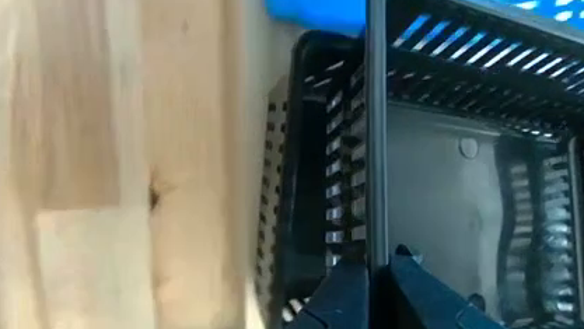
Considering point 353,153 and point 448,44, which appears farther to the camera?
point 448,44

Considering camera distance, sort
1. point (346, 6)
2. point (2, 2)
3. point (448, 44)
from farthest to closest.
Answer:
point (346, 6)
point (2, 2)
point (448, 44)

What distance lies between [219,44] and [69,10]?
0.207 feet

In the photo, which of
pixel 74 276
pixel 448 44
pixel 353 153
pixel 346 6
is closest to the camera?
pixel 353 153

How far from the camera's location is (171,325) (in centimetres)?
23.1

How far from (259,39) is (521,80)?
0.411 feet

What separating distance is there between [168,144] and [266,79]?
0.059 metres

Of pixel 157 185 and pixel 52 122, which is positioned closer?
pixel 52 122

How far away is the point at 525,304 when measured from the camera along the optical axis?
195 millimetres

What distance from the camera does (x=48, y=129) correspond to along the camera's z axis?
0.199 metres

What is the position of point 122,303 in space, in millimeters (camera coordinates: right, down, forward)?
(-81, 67, 220)

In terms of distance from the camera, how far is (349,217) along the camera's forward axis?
0.122 metres

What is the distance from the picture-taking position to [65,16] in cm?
19.7

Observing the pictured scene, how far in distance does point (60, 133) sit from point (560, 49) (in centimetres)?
19.8

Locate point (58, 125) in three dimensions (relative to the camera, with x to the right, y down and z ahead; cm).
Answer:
(-9.8, -1.6, 20.0)

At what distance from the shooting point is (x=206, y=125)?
0.746 feet

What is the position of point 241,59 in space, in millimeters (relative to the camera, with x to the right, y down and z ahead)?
(-24, -52, 231)

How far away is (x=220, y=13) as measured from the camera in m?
0.224

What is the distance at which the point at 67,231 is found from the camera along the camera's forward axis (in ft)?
0.677

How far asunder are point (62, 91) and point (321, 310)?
0.171 metres

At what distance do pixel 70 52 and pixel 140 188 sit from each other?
0.064 meters

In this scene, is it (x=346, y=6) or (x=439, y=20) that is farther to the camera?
(x=346, y=6)

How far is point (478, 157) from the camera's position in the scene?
199 millimetres
